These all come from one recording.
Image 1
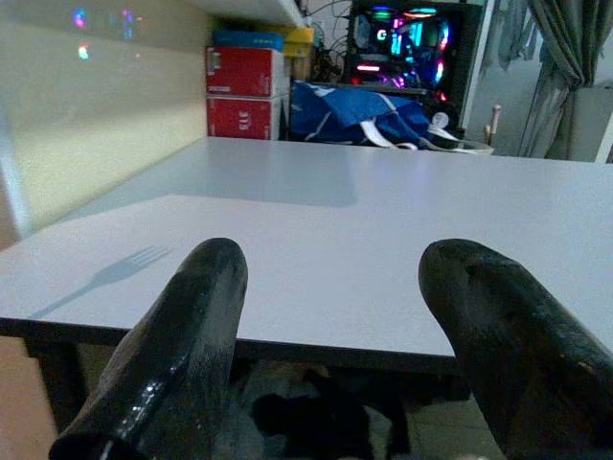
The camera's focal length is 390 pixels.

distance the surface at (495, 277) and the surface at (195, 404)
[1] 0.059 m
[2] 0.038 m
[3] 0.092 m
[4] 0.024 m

1

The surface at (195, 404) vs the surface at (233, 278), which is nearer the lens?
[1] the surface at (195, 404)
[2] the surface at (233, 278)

1

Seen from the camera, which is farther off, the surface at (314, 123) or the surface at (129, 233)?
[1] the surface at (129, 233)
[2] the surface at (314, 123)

2

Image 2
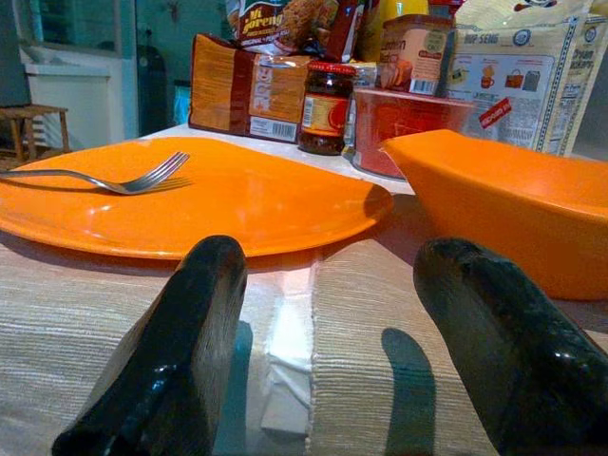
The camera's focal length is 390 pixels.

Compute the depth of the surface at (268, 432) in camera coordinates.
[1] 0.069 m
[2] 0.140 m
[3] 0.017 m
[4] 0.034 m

2

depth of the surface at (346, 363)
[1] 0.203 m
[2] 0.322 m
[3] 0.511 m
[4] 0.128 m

4

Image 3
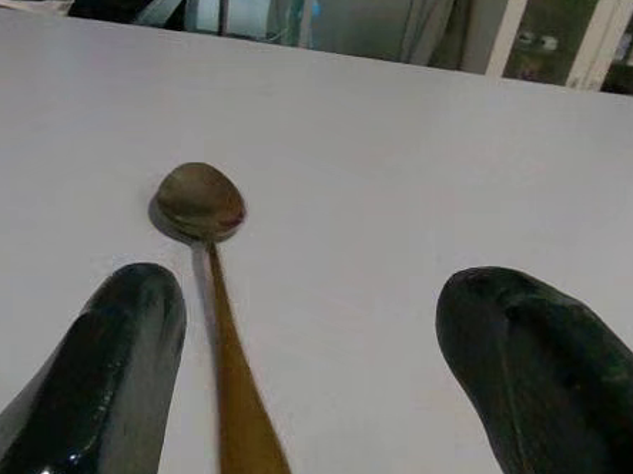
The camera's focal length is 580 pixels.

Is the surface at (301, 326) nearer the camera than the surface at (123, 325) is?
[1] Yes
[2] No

2

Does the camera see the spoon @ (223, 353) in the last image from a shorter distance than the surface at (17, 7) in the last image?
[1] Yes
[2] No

1

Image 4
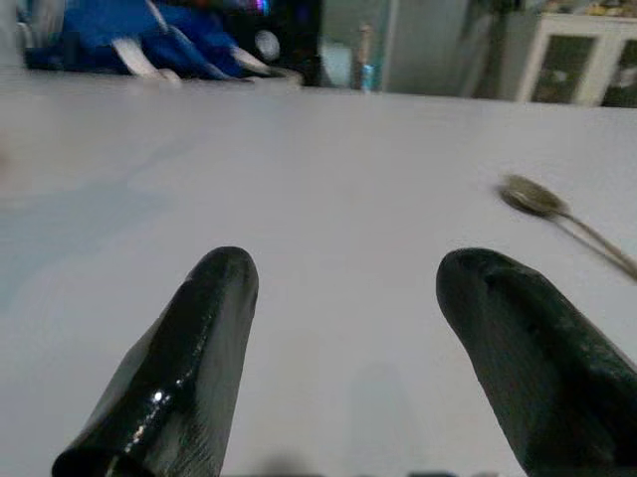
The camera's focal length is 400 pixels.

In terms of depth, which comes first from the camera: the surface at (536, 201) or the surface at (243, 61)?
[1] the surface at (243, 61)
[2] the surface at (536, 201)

2

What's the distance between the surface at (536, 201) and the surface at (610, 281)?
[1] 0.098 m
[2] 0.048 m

1

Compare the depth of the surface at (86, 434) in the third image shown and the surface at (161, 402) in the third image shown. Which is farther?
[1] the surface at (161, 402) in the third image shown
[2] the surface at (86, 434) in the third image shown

1

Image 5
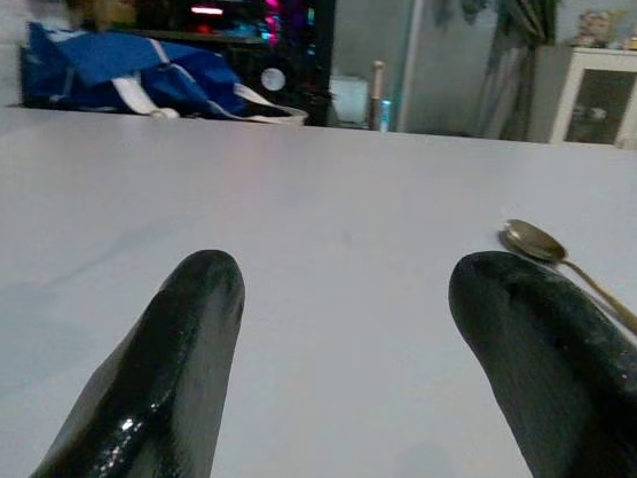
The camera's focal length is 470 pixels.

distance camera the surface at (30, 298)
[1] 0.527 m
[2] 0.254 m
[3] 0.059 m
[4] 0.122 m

2

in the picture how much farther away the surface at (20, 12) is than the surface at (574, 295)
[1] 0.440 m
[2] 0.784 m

2

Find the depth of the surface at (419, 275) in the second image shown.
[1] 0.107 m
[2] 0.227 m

1

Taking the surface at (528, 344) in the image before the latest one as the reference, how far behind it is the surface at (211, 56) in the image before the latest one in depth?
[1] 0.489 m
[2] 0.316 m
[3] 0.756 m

3

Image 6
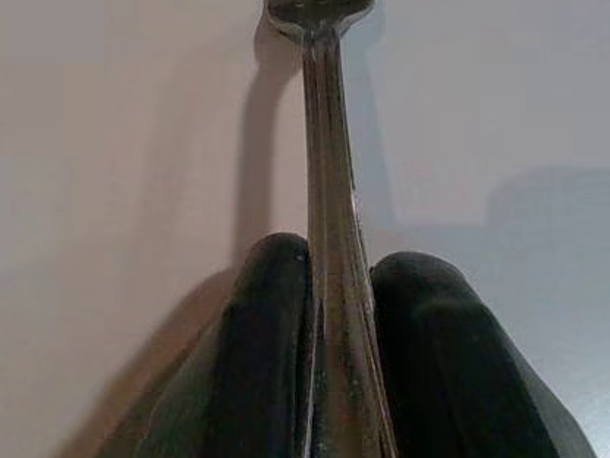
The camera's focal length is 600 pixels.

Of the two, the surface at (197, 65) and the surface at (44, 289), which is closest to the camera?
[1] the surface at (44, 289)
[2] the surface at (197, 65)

1

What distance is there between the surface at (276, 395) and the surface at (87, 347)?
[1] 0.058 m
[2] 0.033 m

1

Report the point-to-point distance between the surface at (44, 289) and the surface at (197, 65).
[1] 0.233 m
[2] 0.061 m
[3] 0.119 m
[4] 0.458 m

2

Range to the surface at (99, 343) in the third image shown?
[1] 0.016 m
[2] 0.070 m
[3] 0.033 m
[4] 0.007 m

2

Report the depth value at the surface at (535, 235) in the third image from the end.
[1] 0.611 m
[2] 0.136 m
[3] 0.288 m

3

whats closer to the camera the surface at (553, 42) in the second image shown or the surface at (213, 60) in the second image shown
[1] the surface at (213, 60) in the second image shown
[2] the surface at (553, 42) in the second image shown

2

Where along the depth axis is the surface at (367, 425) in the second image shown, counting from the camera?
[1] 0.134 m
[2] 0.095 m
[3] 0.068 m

1

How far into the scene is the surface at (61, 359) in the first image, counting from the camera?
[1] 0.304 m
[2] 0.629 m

1

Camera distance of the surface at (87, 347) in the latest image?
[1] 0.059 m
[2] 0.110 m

2

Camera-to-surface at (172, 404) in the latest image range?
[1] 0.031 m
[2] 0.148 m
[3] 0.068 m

3

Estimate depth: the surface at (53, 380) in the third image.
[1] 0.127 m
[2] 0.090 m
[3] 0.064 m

3

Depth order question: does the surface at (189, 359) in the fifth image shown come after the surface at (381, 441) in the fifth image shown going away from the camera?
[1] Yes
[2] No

2

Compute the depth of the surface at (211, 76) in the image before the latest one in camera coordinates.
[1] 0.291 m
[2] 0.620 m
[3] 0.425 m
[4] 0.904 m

4

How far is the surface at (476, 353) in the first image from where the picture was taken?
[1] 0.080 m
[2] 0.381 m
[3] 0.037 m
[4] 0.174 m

1

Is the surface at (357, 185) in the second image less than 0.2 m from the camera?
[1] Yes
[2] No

2

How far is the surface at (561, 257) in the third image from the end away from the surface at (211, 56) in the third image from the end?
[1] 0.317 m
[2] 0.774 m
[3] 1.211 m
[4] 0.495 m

2

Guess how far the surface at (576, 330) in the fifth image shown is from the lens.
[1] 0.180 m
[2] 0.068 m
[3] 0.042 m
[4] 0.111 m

2

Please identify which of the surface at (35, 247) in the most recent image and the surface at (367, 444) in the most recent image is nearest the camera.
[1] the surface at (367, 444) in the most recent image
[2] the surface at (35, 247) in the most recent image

1

